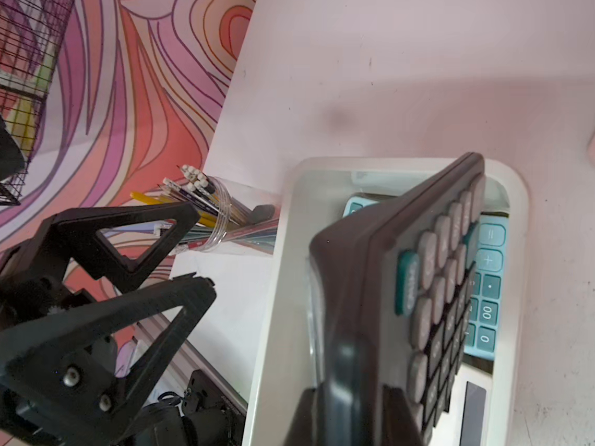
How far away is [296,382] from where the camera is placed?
0.365 meters

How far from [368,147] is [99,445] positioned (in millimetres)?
383

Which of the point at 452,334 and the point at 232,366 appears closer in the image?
the point at 452,334

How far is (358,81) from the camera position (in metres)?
0.486

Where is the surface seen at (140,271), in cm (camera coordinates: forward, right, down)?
(26.9, -10.5, 3.1)

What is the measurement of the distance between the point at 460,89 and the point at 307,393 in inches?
15.58

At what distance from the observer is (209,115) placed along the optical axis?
738 mm

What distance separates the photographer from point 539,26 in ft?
1.084

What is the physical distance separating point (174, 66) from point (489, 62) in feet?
1.763

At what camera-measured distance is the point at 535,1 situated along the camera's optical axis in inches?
13.24

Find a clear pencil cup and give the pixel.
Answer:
(211, 217)

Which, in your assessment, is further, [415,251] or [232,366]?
[232,366]

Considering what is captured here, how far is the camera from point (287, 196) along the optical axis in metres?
0.347

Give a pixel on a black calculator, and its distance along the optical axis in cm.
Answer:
(363, 287), 7.8 cm

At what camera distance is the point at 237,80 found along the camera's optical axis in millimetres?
678

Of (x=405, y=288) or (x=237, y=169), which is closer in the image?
(x=405, y=288)

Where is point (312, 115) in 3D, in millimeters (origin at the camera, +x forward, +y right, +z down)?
(538, 27, -155)

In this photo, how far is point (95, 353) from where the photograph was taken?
196 mm

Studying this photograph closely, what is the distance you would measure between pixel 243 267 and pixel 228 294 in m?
0.051
